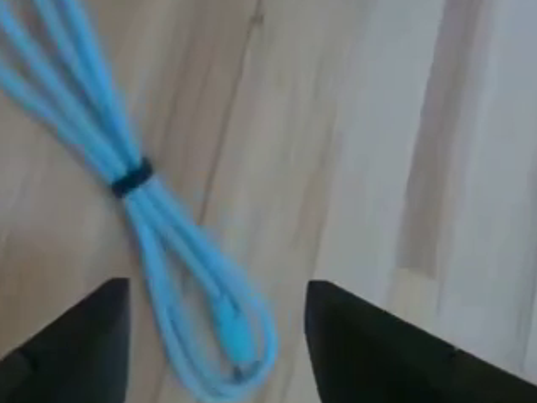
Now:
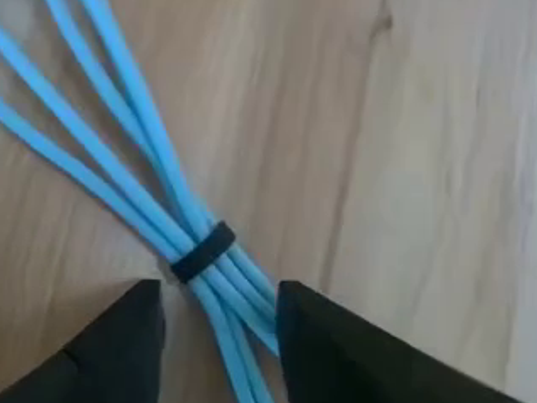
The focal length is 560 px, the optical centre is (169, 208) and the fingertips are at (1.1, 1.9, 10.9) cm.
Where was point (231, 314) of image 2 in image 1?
[153, 229]
